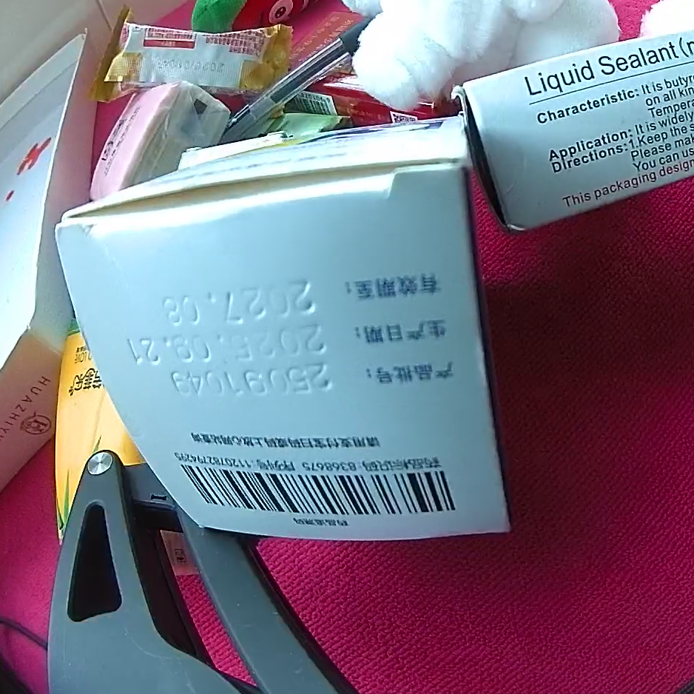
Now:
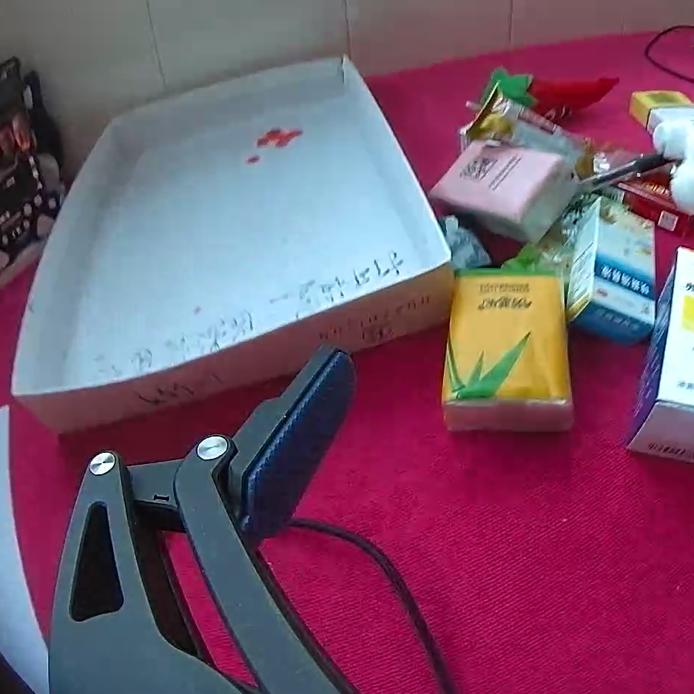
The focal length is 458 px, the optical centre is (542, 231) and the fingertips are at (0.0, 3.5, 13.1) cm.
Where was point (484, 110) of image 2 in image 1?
[113, 51]
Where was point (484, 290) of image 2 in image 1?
[78, 359]
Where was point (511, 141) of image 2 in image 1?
[140, 84]
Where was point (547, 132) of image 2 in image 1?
[187, 47]
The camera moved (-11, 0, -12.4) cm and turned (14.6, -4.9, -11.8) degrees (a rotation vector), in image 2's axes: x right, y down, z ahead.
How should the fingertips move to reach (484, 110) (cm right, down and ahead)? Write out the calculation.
Match in image 1: (113, 51)
Lens distortion: too large to triangulate
Depth by eye ≈ 26.1 cm
Right of the camera ≈ -3.4 cm
Down from the camera ≈ -7.1 cm
Offset = (right, down, depth) - fingertips = (-3.4, -7.1, 26.1) - (0.0, 3.5, 13.1) = (-3.4, -10.6, 13.0) cm
Would the fingertips close on that exact spot? no
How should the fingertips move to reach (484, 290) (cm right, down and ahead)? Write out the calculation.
Match in image 1: (78, 359)
Lens distortion: too large to triangulate
Depth by eye ≈ 20.3 cm
Right of the camera = (x - centre x) * depth / focal length = (484 - 542) * 20.3 / 458 = -2.6 cm
Down from the camera = (y - centre y) * depth / focal length = (290 - 231) * 20.3 / 458 = 2.6 cm
Offset = (right, down, depth) - fingertips = (-2.6, 2.6, 20.3) - (0.0, 3.5, 13.1) = (-2.6, -0.9, 7.2) cm
Would the fingertips close on that exact spot? no
